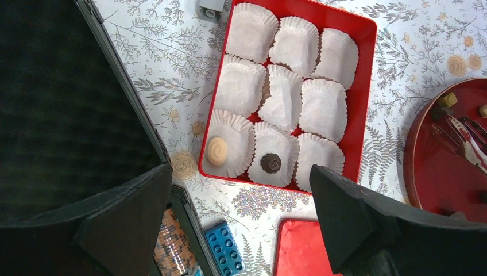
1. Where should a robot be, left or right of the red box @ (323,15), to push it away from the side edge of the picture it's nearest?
right
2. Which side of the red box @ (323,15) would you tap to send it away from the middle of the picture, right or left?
left
